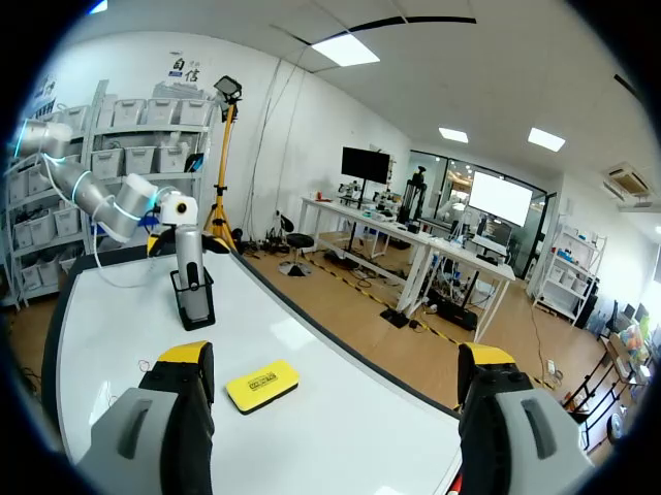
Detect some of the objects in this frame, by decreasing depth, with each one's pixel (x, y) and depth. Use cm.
1. black monitor: [369, 165], 237.0 cm
2. white projection screen: [508, 201], 146.2 cm
3. white plastic bin: [172, 159], 131.5 cm
4. white plastic bin: [192, 111], 123.6 cm
5. yellow whiteboard eraser: [249, 393], 23.8 cm

